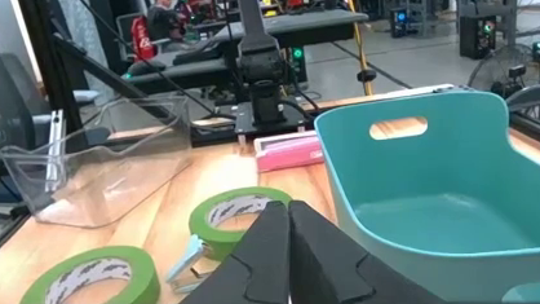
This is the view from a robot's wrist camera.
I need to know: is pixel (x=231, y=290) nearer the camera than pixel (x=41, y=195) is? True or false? true
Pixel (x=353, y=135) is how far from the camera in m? 0.451
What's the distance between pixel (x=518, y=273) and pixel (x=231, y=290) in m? 0.183
